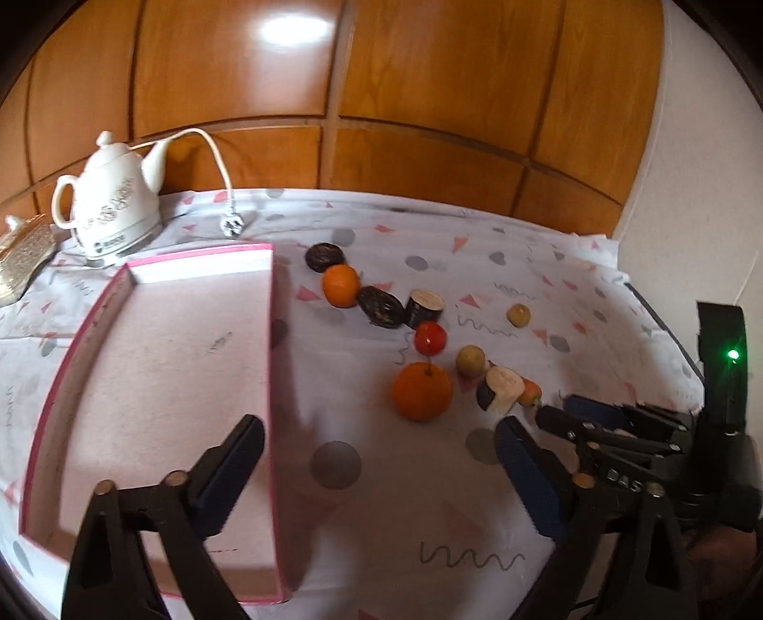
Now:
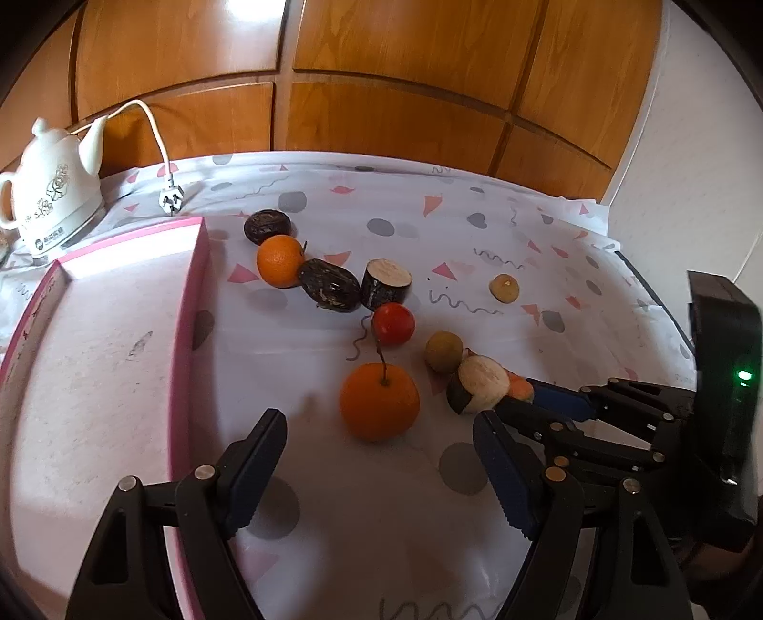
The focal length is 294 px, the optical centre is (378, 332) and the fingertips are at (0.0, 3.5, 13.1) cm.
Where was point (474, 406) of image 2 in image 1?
[497, 403]
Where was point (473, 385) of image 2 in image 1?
[496, 386]
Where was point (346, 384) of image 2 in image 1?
[399, 377]
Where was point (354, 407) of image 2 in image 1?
[404, 394]
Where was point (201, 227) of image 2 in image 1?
[272, 252]
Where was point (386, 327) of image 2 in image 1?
[428, 338]
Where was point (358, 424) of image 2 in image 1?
[407, 407]
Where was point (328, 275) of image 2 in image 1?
[383, 298]
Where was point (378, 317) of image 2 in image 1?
[420, 332]
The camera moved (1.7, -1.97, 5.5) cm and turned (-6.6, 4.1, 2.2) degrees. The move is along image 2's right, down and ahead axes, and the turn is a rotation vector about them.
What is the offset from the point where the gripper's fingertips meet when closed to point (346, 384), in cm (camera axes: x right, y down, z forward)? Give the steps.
Same point in image 1: (399, 377)
Lens distortion: small
Without the rotation = (399, 377) rotated by (6.6, -4.1, -2.2) degrees = (379, 342)
Disparity in y = 342 - 384 = -42 px
Pixels from centre = 342 - 332 = 10 px
Depth = (focal length × move down - pixels from centre × move ahead) / disparity = (294 × (-1.97) - 10 × 5.5) / (-42) = (-579.18 - 55) / (-42) = -634.18 / (-42) = 15.1 cm
Right of the camera = (x - centre x) × depth / focal length = (346 - 378) × 15.1 / 294 = -1.6 cm
Down from the camera = (y - centre y) × depth / focal length = (384 - 332) × 15.1 / 294 = 2.7 cm
Offset = (right, down, depth) - fingertips = (-1.6, 2.7, 15.1) - (0.0, 3.5, 13.1) = (-1.6, -0.8, 2.0) cm
If I closed now, would that point be between the fingertips? no
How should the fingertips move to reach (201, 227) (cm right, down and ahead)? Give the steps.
Same point in image 1: (272, 252)
Lens distortion: too large to triangulate
Estimated depth ≈ 19.6 cm
Right of the camera ≈ -14.4 cm
Down from the camera ≈ -8.6 cm
Offset = (right, down, depth) - fingertips = (-14.4, -8.6, 19.6) - (0.0, 3.5, 13.1) = (-14.4, -12.1, 6.5) cm
If I closed now, would that point be between the fingertips? no
